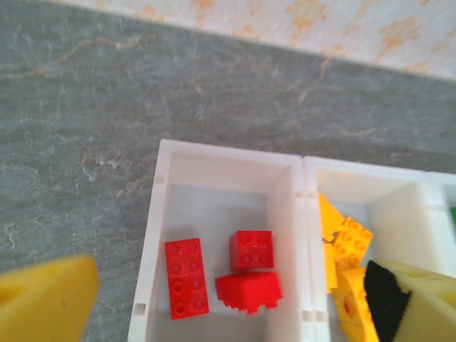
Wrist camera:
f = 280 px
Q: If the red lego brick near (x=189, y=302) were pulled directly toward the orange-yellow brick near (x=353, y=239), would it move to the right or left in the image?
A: right
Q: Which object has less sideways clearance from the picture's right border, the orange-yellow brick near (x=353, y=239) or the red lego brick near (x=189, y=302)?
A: the orange-yellow brick
